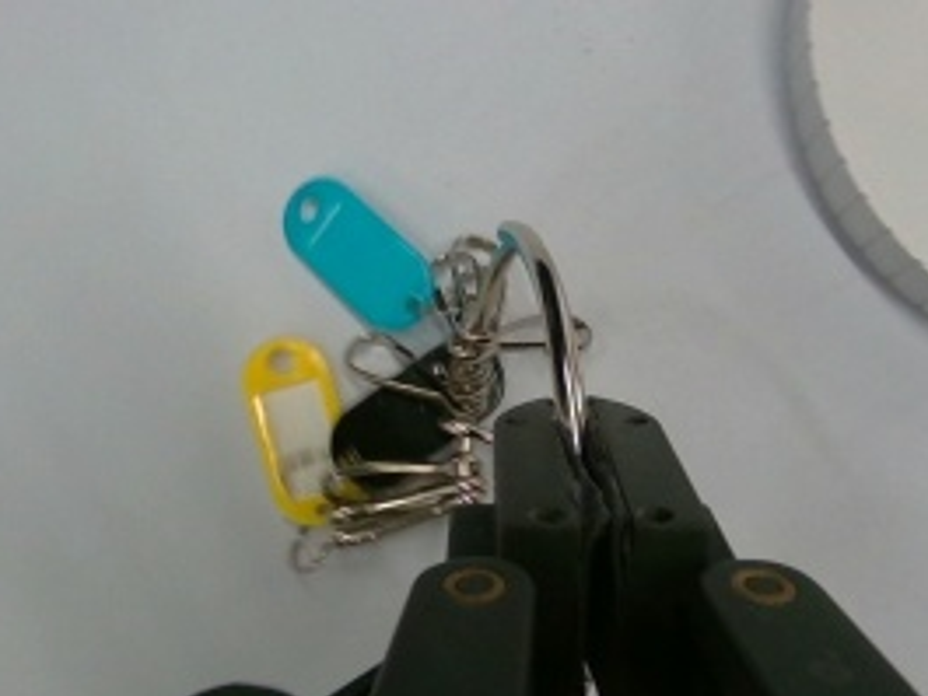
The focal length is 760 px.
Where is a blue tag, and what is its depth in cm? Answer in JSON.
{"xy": [362, 253], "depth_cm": 19.1}
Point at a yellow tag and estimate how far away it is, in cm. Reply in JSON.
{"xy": [285, 428], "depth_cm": 19.0}
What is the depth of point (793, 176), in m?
0.195
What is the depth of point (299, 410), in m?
0.190
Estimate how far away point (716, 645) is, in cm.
6.9
